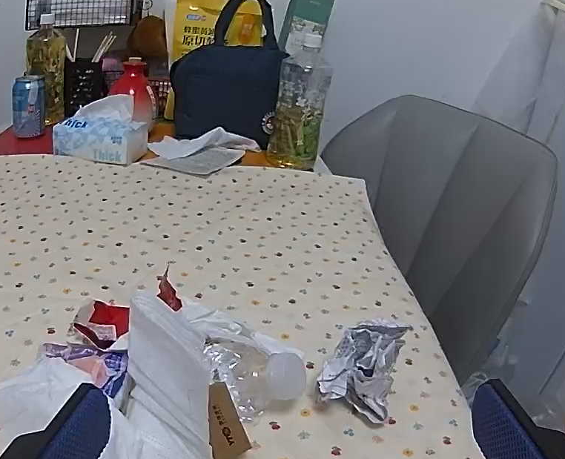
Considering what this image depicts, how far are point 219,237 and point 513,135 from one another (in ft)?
1.881

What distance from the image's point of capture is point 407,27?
1107mm

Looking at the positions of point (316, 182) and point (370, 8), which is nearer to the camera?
point (316, 182)

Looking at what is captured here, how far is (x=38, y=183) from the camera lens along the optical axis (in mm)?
580

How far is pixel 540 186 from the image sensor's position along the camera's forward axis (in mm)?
657

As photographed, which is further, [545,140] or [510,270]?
[545,140]

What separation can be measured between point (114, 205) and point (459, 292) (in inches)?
22.53

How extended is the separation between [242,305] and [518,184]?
1.744 feet

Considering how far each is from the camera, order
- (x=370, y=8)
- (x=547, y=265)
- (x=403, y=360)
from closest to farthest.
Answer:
(x=403, y=360)
(x=370, y=8)
(x=547, y=265)

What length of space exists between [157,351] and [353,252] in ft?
1.113

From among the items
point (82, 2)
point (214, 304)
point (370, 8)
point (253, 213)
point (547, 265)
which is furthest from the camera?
point (547, 265)

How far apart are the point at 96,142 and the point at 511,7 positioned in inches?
45.74

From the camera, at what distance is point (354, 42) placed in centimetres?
111.2

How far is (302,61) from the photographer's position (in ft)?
2.363

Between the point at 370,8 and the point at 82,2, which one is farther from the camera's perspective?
the point at 370,8

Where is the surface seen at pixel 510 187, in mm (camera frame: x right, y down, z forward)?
(384, -76, 702)

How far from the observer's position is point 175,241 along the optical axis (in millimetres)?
504

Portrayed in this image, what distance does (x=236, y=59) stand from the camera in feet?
2.554

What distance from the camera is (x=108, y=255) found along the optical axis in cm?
45.4

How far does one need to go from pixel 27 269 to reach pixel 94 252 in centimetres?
7.6

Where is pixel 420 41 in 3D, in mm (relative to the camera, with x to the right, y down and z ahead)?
(372, -517, 1128)

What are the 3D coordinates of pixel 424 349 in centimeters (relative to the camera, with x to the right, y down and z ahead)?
(13.3, 11.1, 40.1)

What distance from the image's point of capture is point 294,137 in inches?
30.20
